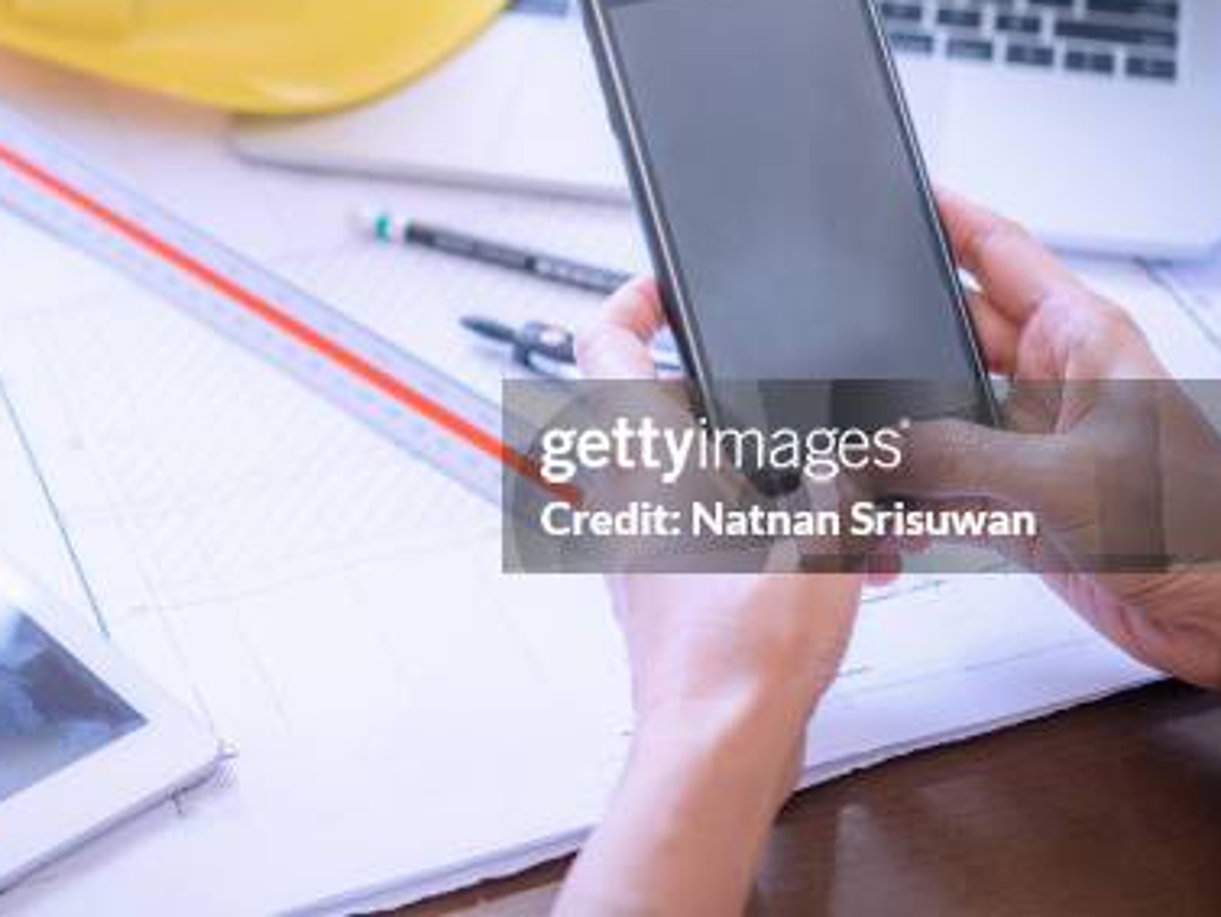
**How far away does the laptop keyboard key seen at column 1115, row 34 sit from the point where this was shot? Round it. Tell me briefly.**
109 cm, roughly.

**Give me the depth of the transparent ruler. Round it. Tell me briefly.**
102 cm from the camera.

**In this picture, how far from the camera is the white laptop base? Round it. Tell me briefly.**
107 cm, roughly.

**Estimate the distance that separates the white laptop base seen at column 953, row 111 and the laptop keyboard key seen at column 1115, row 34. Round it. Tell me briefly.**
Looks like 7 cm.

**What's the distance to the phone held in hand seen at column 782, row 176 from the camera position? Round it. Tell me briefly.**
Maybe 92 cm.

**Camera distance of the spot at column 1154, row 299? Round it. Answer in a sentence.**
The camera is 101 cm from the spot at column 1154, row 299.

**I need the actual distance from the transparent ruler seen at column 205, row 273 to the phone held in hand seen at column 782, row 176, not the on-screen one. Round it. Tell me briefly.**
Roughly 19 cm.

